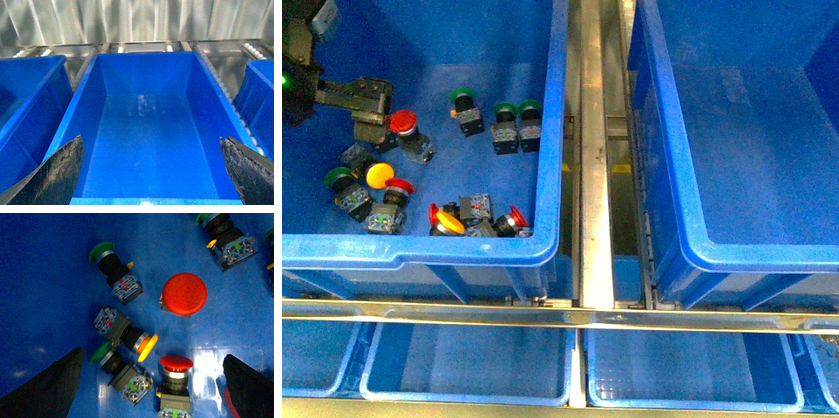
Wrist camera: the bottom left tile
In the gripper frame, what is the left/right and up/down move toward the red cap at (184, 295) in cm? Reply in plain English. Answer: 3.0 centimetres right and 1.5 centimetres up in the tool frame.
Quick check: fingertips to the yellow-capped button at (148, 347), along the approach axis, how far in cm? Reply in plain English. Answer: The yellow-capped button at (148, 347) is 6.7 centimetres ahead.
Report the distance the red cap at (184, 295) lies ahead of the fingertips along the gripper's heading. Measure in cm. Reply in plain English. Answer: It's 5.4 centimetres.
